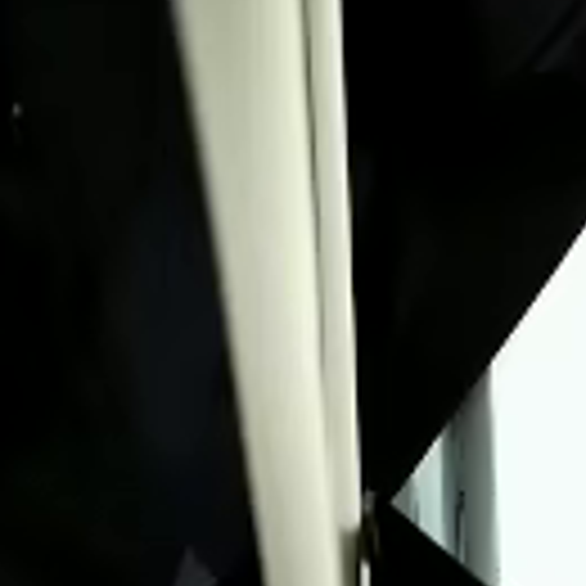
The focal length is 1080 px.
> How far from pixel (498, 380) is pixel (430, 480)? (Unit: cm) Tell me briefly.
Estimated: 3 cm.
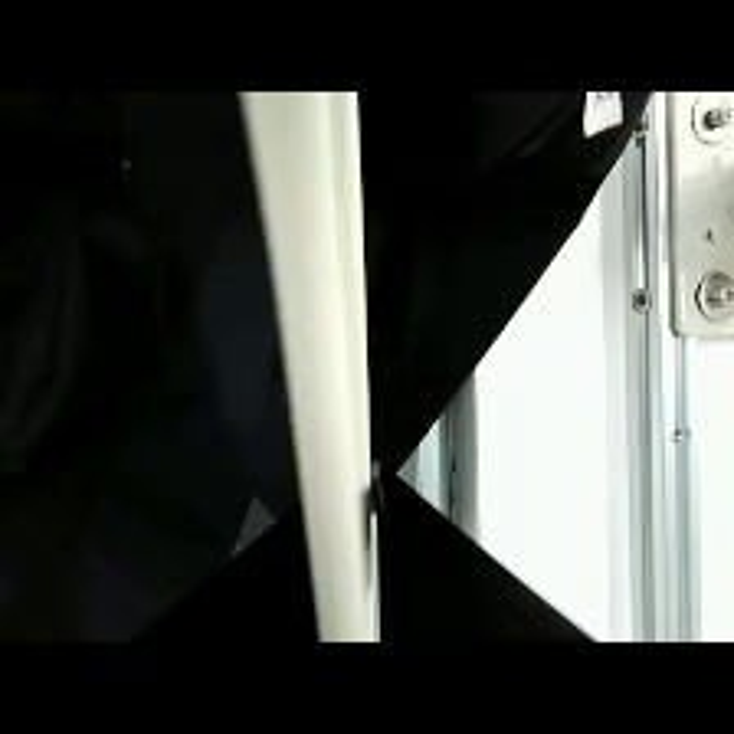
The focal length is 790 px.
> How far from pixel (240, 335) is pixel (535, 434)? (Unit: cm) Tell me briefly.
Estimated: 12 cm.
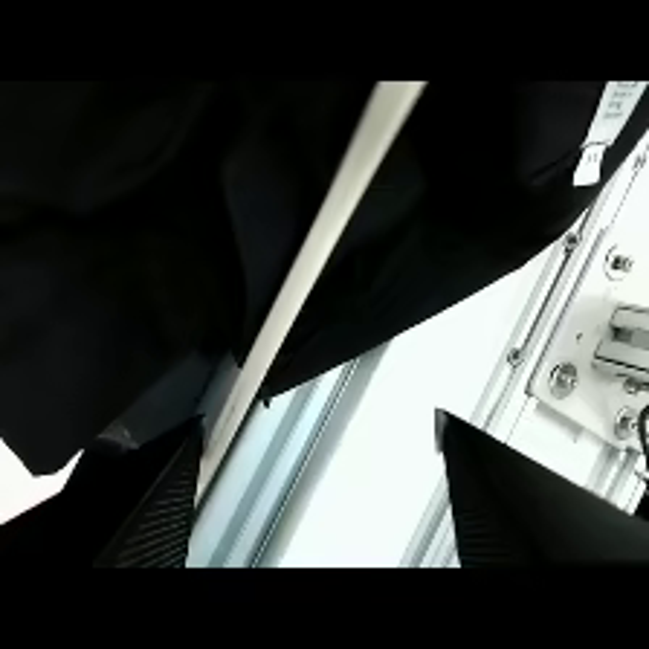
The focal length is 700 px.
> How far from pixel (508, 438) is pixel (123, 424)? (Unit: cm) Tell me briefly.
Estimated: 20 cm.
